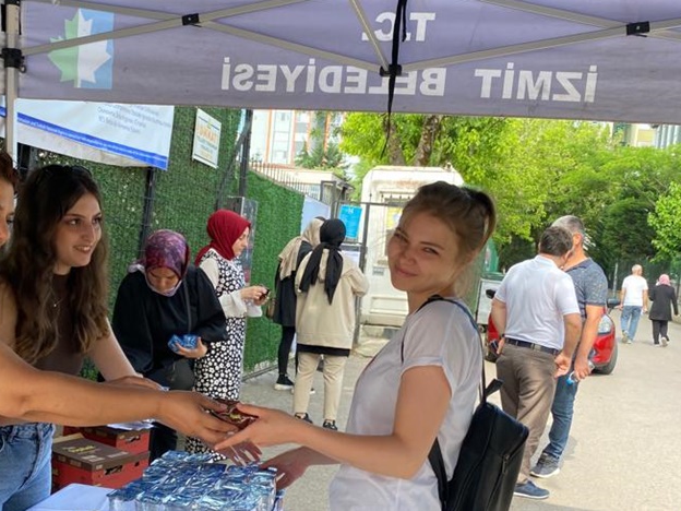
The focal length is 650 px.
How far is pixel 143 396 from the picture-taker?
1.42m

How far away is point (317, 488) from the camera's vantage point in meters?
4.89

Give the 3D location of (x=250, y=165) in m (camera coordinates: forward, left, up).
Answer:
(8.49, 1.19, 1.18)

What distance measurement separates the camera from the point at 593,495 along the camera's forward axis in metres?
5.43

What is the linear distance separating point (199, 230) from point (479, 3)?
5.09m

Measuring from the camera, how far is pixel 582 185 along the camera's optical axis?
4368cm

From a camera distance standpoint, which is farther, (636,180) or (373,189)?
(636,180)

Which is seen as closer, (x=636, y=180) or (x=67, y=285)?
(x=67, y=285)

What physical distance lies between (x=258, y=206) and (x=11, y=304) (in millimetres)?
6609

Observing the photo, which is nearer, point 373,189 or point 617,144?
point 373,189

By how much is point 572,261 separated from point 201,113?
3.88 meters

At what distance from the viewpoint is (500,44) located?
2794 millimetres

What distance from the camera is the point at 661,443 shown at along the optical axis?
7.34 metres

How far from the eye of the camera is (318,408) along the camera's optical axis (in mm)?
7158

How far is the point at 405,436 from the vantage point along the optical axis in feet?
5.02

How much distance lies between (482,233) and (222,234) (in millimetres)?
3441

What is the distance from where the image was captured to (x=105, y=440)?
3.01 meters

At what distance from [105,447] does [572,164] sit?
38.9 m

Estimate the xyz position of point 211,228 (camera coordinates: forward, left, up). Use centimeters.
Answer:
(509, 102, 21)

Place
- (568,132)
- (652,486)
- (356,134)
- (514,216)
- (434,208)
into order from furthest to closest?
(568,132) > (514,216) > (356,134) > (652,486) > (434,208)

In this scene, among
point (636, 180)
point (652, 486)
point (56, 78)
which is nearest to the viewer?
point (56, 78)

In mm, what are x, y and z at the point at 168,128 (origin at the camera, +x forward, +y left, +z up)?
(5740, 1544, 1143)

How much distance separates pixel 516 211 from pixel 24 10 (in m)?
25.7
